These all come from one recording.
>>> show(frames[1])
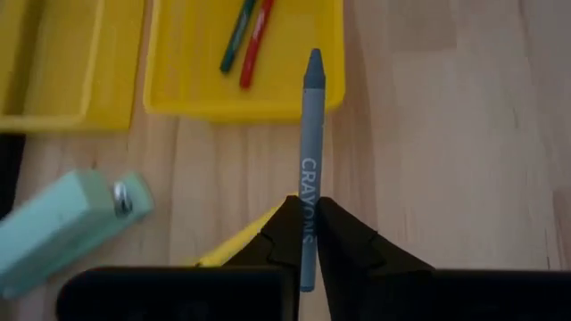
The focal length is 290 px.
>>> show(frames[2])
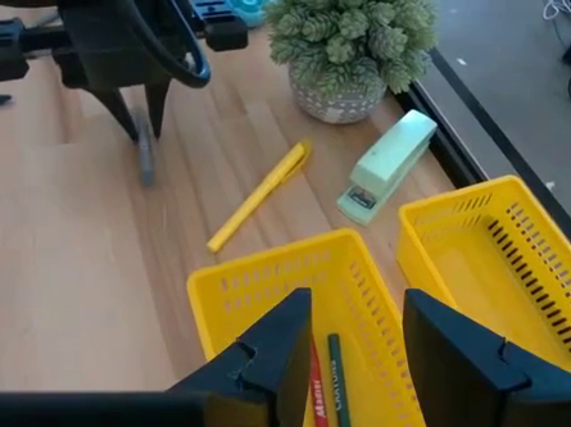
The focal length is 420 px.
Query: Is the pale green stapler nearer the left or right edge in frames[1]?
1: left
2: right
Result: 1
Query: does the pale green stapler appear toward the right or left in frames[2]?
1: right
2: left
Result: 1
